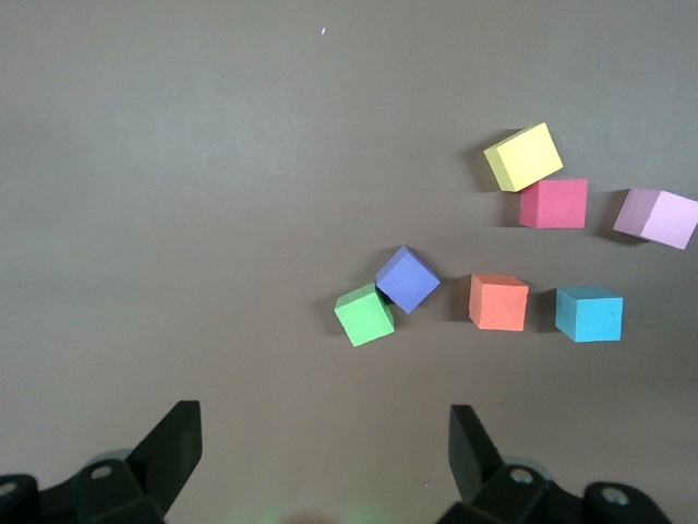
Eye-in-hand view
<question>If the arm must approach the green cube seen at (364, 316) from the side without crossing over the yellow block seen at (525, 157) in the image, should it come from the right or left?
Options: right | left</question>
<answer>left</answer>
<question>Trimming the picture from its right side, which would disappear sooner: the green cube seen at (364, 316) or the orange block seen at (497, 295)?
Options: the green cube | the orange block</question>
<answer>the orange block</answer>
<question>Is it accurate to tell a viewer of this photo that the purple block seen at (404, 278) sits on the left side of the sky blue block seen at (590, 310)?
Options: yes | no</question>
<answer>yes</answer>
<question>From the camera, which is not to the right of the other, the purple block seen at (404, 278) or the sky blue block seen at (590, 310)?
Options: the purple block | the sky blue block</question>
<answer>the purple block</answer>
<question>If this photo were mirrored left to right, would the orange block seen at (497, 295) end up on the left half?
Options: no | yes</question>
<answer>yes</answer>
